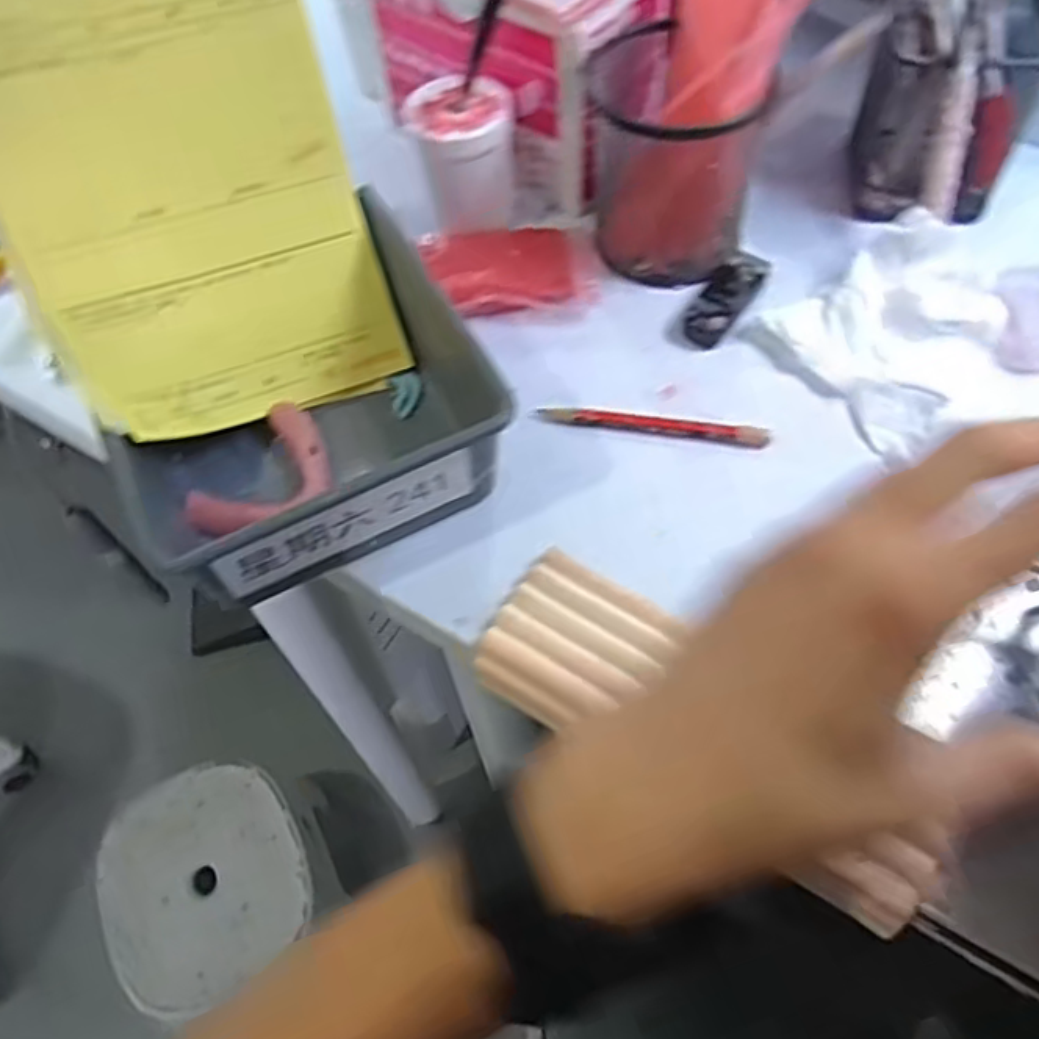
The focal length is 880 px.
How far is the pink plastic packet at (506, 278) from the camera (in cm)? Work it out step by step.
Edge pixels: (432, 278), (588, 263)
Real span across the line of sight ≈ 8.5 cm
Span in pixels = √((588 − 432)² + (278 − 263)²) = 157 px
Distance = focal length × real span ÷ span in pixels = 880 × 8.5 ÷ 157 = 47.6 cm
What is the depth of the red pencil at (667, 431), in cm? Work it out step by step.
Edge pixels: (537, 411), (771, 440)
Real span across the line of sight ≈ 11.5 cm
Span in pixels = √((771 − 537)² + (440 − 411)²) = 236 px
Distance = focal length × real span ÷ span in pixels = 880 × 11.5 ÷ 236 = 42.9 cm
